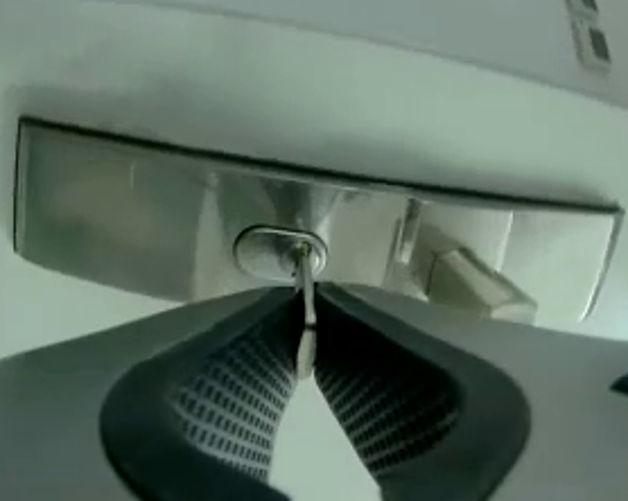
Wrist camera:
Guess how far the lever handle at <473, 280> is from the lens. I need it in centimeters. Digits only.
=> 14.1
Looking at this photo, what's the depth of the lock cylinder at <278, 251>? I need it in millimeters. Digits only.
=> 147
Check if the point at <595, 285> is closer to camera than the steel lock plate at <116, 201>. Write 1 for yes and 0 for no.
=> 0
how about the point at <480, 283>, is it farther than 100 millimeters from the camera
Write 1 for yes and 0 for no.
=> 1
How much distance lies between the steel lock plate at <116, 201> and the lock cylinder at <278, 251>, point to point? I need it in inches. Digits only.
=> 2.8
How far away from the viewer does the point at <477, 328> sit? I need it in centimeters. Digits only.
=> 8.3
